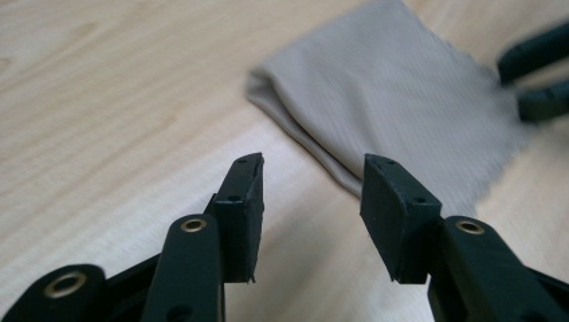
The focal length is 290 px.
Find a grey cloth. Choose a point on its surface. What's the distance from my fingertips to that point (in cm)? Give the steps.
Where the fingertips would meet: pixel (309, 180), depth ≈ 11.4 cm
Grey cloth: pixel (371, 89), depth ≈ 16.6 cm
Forward = object depth - fingertip depth = 16.6 - 11.4 = 5.2 cm
Right of the fingertips ≈ 4.0 cm
Down from the fingertips ≈ -4.9 cm
Straight-line distance = sqrt(forward^2 + right^2 + down^2) = sqrt(5.2^2 + 4.0^2 + (-4.9)^2) = 8.2 cm
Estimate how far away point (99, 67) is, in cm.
16.5
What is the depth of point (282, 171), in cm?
13.9
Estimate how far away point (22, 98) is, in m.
0.152
